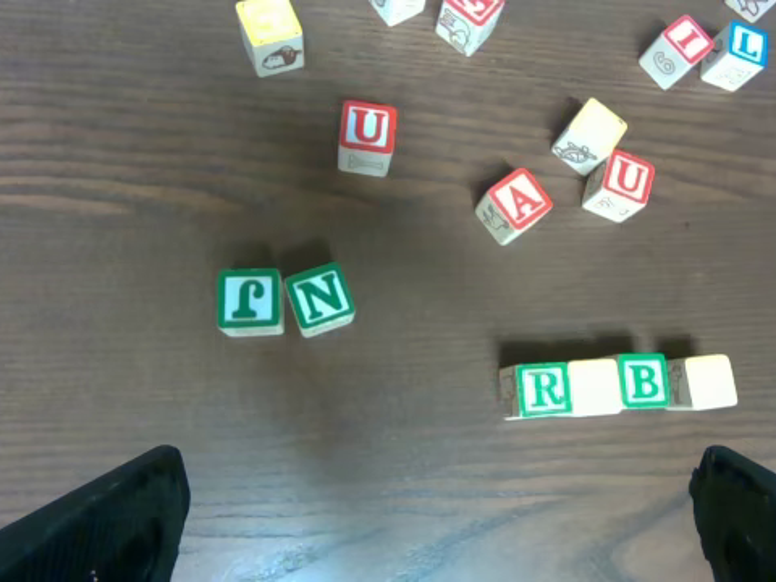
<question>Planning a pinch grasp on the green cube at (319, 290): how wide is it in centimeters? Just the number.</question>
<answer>2.9</answer>
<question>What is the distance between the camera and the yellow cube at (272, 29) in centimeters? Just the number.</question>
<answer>29.5</answer>
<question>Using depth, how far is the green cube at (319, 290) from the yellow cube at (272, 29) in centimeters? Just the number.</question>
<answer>15.3</answer>
